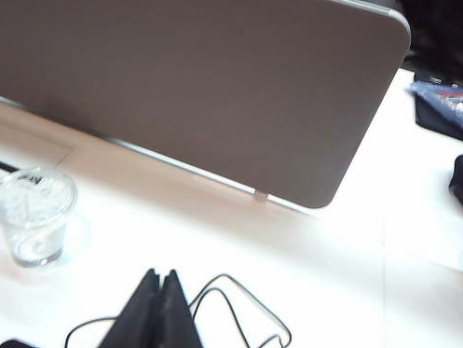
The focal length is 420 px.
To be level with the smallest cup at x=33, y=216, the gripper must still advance 27.6 cm.
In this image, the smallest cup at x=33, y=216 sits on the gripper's left.
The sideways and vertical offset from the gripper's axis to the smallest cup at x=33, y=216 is 18.3 cm left and 24.8 cm down.
